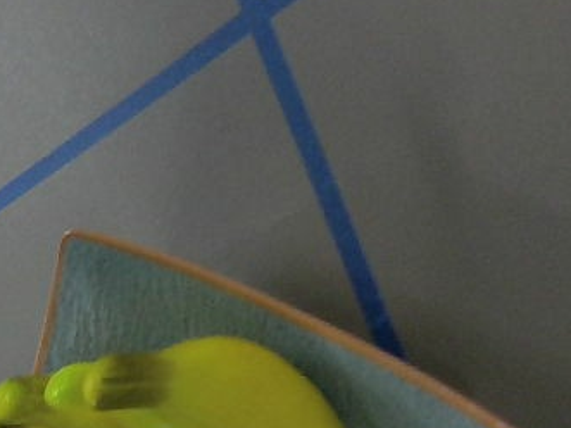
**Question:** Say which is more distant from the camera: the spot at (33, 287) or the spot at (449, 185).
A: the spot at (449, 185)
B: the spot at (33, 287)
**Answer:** B

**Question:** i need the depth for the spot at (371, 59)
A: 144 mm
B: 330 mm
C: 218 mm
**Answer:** B

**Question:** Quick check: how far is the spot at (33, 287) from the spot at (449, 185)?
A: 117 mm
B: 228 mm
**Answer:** B

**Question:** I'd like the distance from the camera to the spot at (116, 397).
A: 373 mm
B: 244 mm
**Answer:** B

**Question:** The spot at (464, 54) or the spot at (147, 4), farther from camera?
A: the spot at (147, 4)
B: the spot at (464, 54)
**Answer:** A

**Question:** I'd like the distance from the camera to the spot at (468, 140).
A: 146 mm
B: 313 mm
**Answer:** B

